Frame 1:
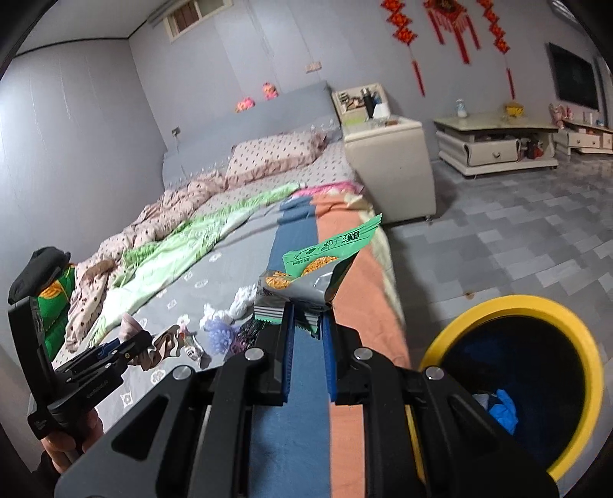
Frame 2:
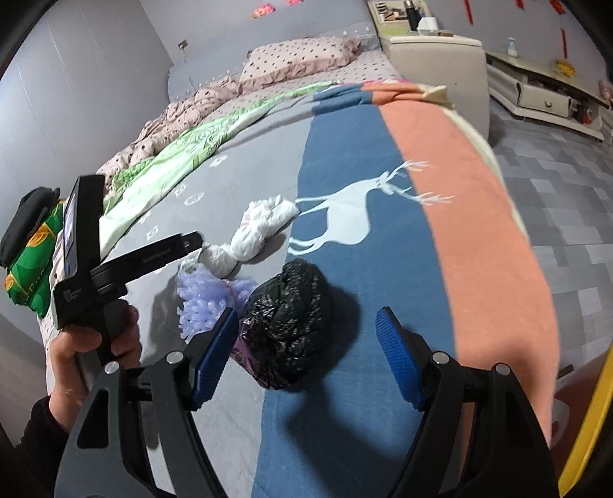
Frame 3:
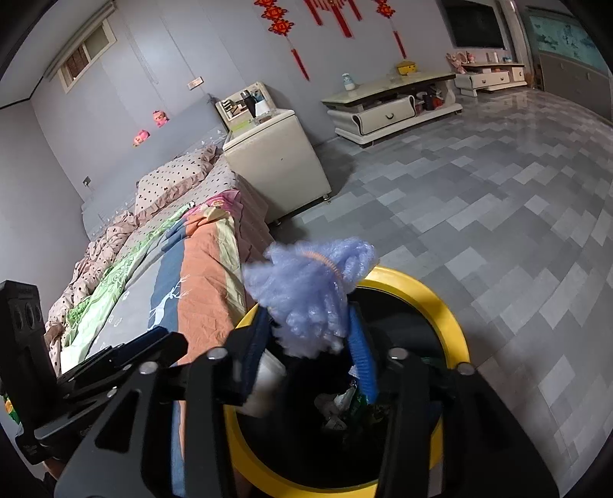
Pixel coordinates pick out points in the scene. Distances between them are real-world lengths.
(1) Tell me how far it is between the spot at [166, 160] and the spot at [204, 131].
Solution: 0.433 m
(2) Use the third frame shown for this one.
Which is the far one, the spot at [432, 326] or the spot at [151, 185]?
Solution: the spot at [151, 185]
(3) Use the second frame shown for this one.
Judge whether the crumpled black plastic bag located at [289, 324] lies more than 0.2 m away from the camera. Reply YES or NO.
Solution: NO
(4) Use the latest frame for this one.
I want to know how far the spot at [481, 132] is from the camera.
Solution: 1.362 m
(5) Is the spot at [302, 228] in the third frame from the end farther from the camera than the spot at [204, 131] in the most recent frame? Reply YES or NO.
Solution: NO
